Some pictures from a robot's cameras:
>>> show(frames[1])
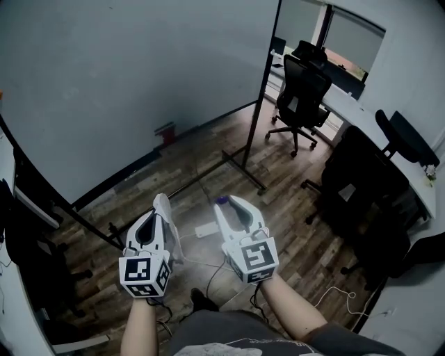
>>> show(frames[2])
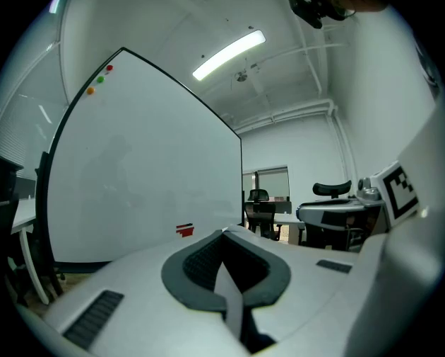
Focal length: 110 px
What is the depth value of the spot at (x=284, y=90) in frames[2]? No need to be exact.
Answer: Estimated at 1890 millimetres.
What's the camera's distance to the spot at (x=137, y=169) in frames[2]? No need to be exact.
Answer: 322 millimetres from the camera.
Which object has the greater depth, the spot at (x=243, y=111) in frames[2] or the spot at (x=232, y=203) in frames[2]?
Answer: The spot at (x=243, y=111) in frames[2] is the more distant one.
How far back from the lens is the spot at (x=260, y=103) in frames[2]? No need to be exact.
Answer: It's 2362 millimetres away.
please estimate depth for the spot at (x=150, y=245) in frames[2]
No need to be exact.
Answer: Its depth is about 324 millimetres.
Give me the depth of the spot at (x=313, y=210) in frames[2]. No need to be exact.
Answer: 129 millimetres, roughly.
